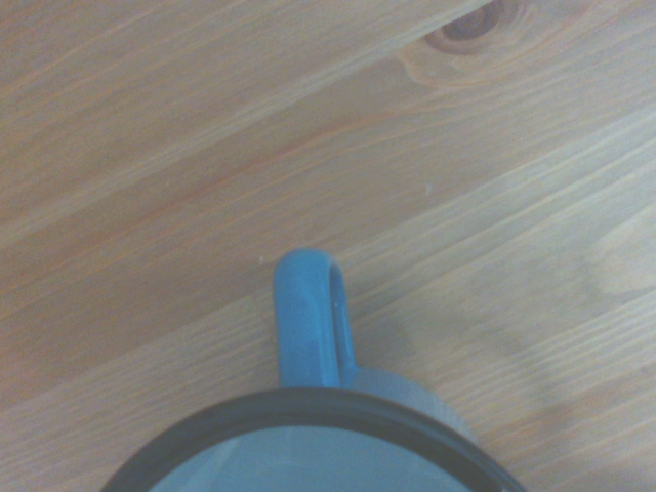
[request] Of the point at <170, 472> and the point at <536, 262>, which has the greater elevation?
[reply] It's the point at <170, 472>.
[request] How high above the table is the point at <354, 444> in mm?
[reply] Its height is 80 mm.
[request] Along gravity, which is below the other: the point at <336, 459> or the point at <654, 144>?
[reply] It's the point at <654, 144>.
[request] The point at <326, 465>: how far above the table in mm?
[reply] It's 80 mm up.
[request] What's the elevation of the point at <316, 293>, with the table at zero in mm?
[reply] It's 58 mm up.
